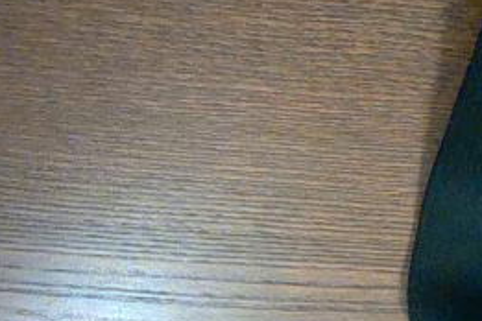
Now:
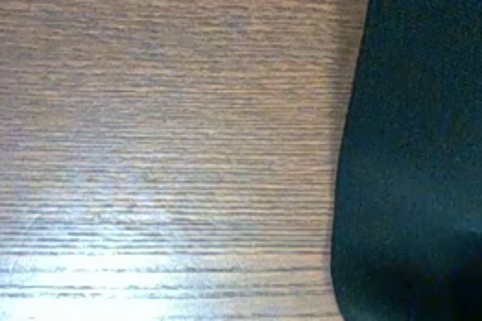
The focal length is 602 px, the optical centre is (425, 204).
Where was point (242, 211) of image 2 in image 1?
[325, 227]
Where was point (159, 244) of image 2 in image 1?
[239, 255]
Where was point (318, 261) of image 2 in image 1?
[395, 280]
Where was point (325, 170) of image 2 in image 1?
[412, 192]
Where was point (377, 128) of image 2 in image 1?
[473, 156]
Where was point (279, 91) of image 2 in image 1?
[375, 113]
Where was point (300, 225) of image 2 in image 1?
[380, 245]
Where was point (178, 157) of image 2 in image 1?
[268, 172]
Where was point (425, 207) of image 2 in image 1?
out of view
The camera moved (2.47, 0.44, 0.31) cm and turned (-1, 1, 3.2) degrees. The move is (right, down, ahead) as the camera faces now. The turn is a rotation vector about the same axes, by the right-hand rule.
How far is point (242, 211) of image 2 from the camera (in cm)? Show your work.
In image 1: (325, 227)
Lens distortion: small
With the camera's turn undone = (325, 227) rotated by (1, -1, -3.2) degrees = (315, 222)
Parallax in x = 315 - 242 = 73 px
Pixels from centre = 315 - 425 = -110 px
Depth = (focal length * move right - pixels from centre * move ahead) / parallax = (602 * 2.47 - (-110) * 0.31) / 73 = (1486.94 - (-34.1)) / 73 = 1521.04 / 73 = 20.8 cm
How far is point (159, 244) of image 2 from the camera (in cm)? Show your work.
In image 1: (239, 255)
Lens distortion: small
With the camera's turn undone = (239, 255) rotated by (1, -1, -3.2) degrees = (231, 255)
Parallax in x = 231 - 159 = 72 px
Pixels from centre = 231 - 425 = -194 px
Depth = (focal length * move right - pixels from centre * move ahead) / parallax = (602 * 2.47 - (-194) * 0.31) / 72 = (1486.94 - (-60.14)) / 72 = 1547.08 / 72 = 21.5 cm
